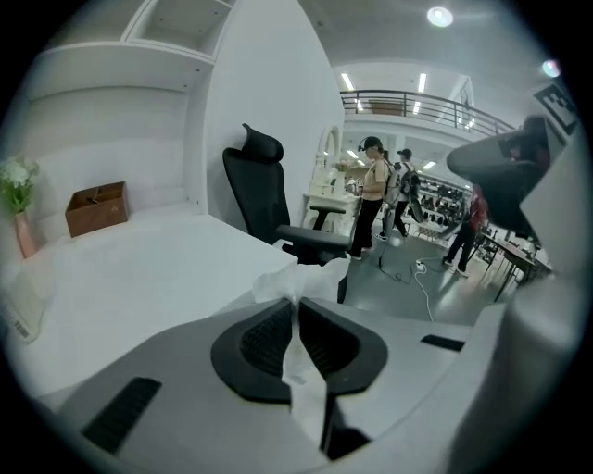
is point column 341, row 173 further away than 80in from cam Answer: Nope
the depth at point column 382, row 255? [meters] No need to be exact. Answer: It's about 1.73m away.
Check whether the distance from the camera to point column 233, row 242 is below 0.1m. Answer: Nope
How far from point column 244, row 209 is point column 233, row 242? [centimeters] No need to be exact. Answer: They're about 35cm apart.
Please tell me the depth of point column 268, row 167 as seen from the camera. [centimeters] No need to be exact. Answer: I'd estimate 75cm.
